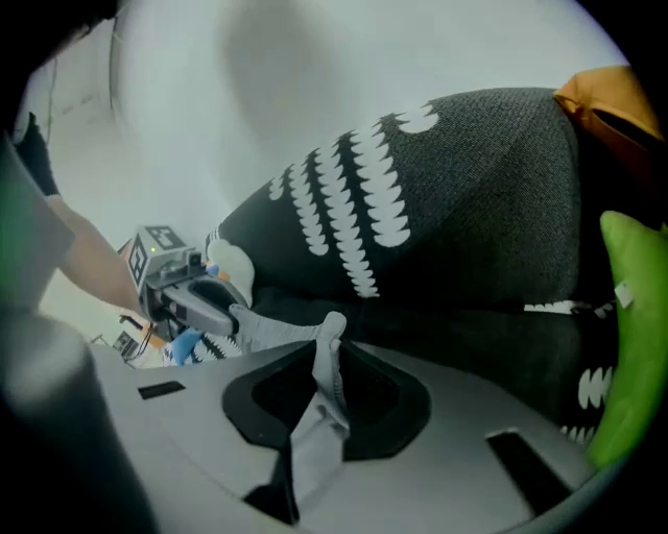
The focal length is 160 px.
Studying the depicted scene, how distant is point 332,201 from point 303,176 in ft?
0.243

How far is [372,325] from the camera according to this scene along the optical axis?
25.0 centimetres

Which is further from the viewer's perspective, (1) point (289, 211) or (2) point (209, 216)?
(2) point (209, 216)

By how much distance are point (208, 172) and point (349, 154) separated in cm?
57.3

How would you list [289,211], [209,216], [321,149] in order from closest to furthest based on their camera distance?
[321,149], [289,211], [209,216]

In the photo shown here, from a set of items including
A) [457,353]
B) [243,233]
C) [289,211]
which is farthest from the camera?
[243,233]

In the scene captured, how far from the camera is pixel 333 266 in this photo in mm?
282

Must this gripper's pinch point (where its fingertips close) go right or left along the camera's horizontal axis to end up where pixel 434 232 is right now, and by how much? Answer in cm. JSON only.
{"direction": "right", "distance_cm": 12.4}

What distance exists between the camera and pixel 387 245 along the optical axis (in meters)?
0.204

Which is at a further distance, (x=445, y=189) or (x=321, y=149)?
(x=321, y=149)

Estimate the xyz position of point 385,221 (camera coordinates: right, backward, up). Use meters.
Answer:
(0.066, -0.191, 0.055)

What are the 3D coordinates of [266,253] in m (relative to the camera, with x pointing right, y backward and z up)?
(-0.179, -0.402, 0.030)

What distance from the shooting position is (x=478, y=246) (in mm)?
141

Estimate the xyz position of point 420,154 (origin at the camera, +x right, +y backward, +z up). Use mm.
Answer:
(93, -137, 119)

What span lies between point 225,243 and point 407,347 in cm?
59.6

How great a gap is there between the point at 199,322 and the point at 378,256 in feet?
0.793

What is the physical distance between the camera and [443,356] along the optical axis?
0.157 meters

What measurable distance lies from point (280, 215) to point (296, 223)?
0.166 ft

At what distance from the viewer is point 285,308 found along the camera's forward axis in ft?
1.290

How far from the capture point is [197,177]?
1.607 feet

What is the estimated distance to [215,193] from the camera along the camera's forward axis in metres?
0.503

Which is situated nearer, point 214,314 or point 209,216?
point 214,314

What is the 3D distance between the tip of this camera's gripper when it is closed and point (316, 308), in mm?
248

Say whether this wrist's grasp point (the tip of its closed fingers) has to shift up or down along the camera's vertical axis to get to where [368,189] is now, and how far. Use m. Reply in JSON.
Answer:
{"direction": "up", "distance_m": 0.149}

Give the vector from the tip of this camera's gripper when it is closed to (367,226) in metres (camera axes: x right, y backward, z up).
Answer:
(0.053, -0.102, 0.105)

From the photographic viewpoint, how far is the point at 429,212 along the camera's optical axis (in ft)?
0.517

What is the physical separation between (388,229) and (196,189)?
853 millimetres
